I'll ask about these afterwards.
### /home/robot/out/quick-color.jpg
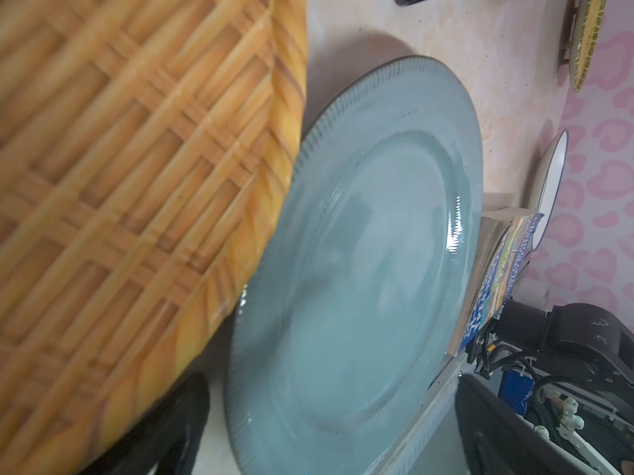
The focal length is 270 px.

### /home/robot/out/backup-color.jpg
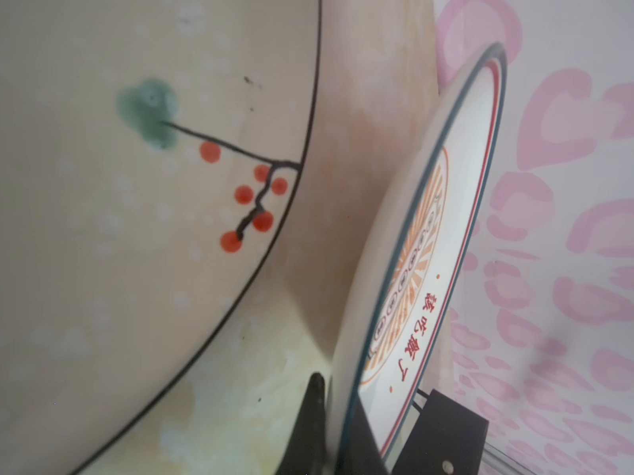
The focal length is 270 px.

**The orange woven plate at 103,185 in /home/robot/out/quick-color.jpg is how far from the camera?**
It's roughly 0.058 m from the lens.

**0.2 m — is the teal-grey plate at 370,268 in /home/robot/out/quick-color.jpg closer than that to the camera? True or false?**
true

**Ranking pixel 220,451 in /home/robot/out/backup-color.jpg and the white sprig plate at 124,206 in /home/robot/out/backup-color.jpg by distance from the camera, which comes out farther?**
Looks like pixel 220,451 in /home/robot/out/backup-color.jpg.

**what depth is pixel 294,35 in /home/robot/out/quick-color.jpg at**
I'd say 0.069 m.

